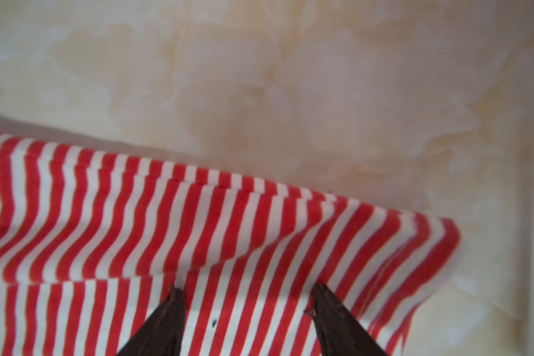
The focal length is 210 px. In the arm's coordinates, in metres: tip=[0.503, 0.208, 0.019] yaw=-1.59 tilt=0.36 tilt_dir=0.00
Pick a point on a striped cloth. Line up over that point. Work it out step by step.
Striped cloth: pixel (85, 229)
Where the gripper would land: (251, 301)
Error right in the picture: about -0.072 m
Error up in the picture: about 0.031 m
Picture right, in the arm's axes = (cos(yaw), sin(yaw)) = (cos(-1.59), sin(-1.59)) = (-0.019, -1.000)
Picture up, in the arm's axes = (-sin(yaw), cos(yaw)) = (1.000, -0.019)
Move = error right * picture right + error up * picture up = -0.072 * (-0.019, -1.000) + 0.031 * (1.000, -0.019) = (0.032, 0.071) m
Target = tip + move = (0.503, 0.208) + (0.032, 0.071) = (0.535, 0.279) m
Length of the move = sqrt(0.032^2 + 0.071^2) = 0.078 m
Lined up to begin with (within 0.02 m)? 0.078 >= 0.02, so no
